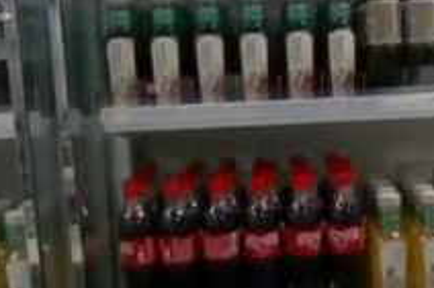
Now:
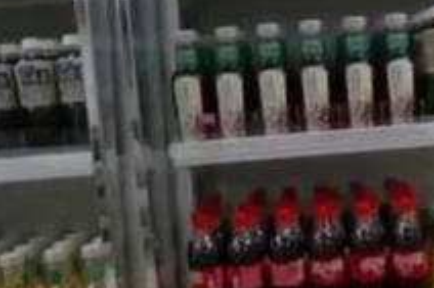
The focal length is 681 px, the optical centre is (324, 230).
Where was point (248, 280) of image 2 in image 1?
[180, 253]
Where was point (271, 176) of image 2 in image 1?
[207, 146]
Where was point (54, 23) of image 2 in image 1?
out of view
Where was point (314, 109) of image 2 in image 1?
[252, 77]
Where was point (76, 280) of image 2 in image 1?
out of view
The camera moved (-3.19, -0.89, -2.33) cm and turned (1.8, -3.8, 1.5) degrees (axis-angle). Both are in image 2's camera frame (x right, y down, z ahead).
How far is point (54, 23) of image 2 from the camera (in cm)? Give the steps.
In image 1: out of view, so can't triangulate
Depth by eye: about 136.1 cm
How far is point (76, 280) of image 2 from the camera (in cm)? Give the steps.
In image 1: out of view, so can't triangulate
Depth by eye: about 118.0 cm
